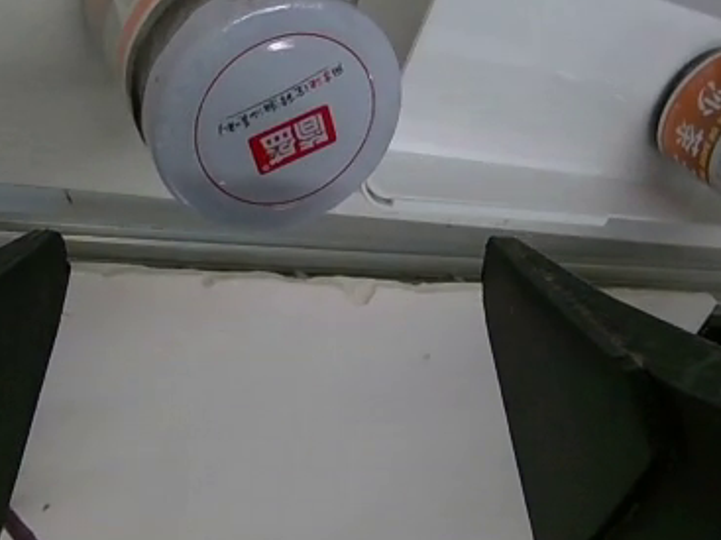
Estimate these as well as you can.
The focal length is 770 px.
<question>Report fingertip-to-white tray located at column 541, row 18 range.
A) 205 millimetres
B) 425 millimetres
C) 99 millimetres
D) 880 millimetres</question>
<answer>A</answer>
